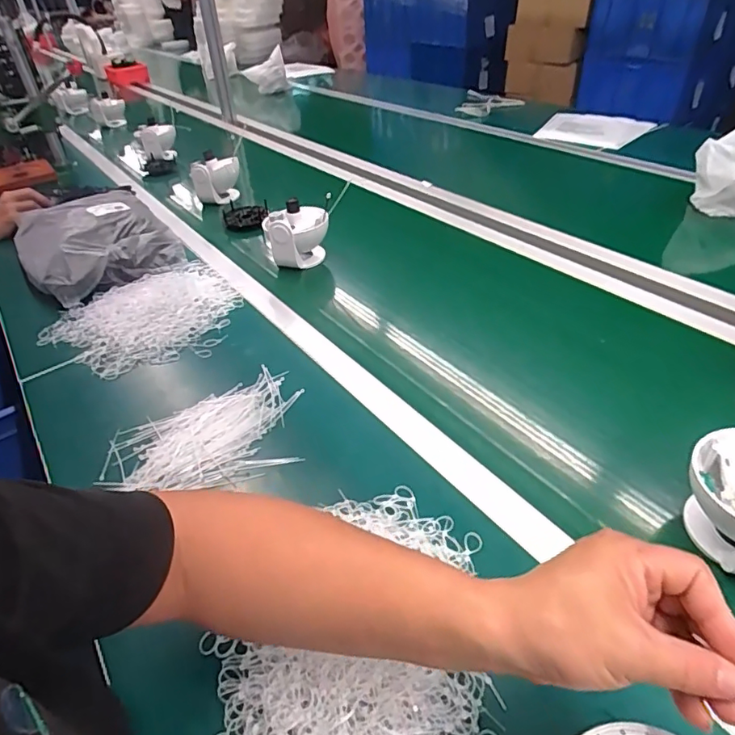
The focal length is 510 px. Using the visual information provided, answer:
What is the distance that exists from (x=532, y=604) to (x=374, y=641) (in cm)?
10.1

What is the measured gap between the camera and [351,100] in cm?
209.2

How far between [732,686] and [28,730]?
0.337 m

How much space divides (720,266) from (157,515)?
111.9 cm

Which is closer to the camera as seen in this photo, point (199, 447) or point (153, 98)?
point (199, 447)

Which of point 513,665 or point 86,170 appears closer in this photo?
point 513,665

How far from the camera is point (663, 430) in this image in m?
0.857

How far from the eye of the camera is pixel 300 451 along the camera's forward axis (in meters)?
0.586

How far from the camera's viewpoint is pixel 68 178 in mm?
1247

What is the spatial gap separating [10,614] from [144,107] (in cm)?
243.0

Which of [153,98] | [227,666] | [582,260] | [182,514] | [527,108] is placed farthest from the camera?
[153,98]

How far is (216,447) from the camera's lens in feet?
1.915

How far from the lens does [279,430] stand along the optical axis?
611mm

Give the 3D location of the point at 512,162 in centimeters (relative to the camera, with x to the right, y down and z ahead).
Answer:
(46.2, -66.1, 163.7)

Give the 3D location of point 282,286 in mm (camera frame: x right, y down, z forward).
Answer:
(-162, -154, 953)

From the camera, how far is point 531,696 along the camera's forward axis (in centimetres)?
39.2

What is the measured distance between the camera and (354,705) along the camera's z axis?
374mm

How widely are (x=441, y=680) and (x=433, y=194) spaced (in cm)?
100.6

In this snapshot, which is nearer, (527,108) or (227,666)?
(227,666)

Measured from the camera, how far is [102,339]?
2.471 ft

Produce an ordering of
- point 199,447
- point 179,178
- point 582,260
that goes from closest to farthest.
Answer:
point 199,447 < point 582,260 < point 179,178

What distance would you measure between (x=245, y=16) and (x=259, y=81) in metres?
0.514

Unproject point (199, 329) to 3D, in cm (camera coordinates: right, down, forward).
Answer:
(-25.5, -5.8, 76.6)
